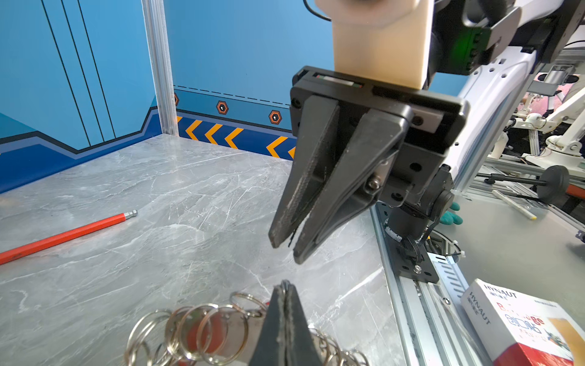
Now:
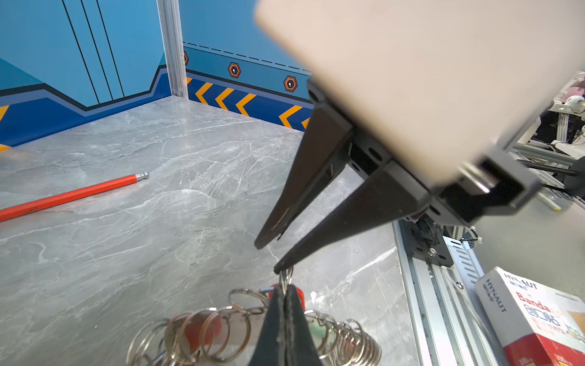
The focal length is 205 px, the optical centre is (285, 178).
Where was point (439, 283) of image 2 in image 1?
[427, 300]
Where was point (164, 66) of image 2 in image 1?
[155, 107]
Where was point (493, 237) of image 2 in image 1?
[476, 250]
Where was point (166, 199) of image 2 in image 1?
[154, 236]
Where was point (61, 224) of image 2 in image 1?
[45, 268]
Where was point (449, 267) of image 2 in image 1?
[435, 283]
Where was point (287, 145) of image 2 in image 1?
[274, 174]
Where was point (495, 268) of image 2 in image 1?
[476, 280]
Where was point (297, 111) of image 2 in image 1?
[283, 142]
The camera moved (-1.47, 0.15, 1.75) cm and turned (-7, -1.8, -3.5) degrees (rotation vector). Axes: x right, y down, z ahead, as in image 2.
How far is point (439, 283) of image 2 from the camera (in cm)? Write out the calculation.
Match in image 1: (427, 300)
Lens distortion: small, but non-square pixels can throw off triangulation
Estimated depth ≈ 30.2 cm
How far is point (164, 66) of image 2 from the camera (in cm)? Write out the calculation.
Match in image 1: (155, 107)
Lens distortion: small, but non-square pixels can throw off triangulation
Estimated depth ≈ 69.1 cm
